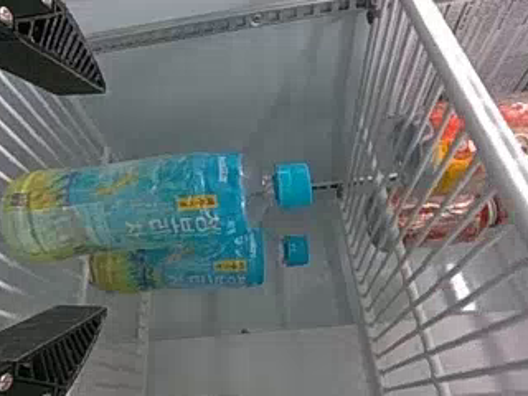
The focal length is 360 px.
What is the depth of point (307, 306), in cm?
48.3
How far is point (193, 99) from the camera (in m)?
0.368
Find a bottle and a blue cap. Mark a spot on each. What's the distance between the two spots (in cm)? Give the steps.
Bottle: pixel (157, 202), depth ≈ 22.7 cm
Blue cap: pixel (292, 192), depth ≈ 23.9 cm
Offset in the image plane ≈ 8.8 cm
Depth offset = 23.9 - 22.7 = 1.2 cm
Straight-line distance = √(offset in the image plane² + depth offset²) = √(8.8² + 1.2²) = 8.9 cm
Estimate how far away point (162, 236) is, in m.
0.236
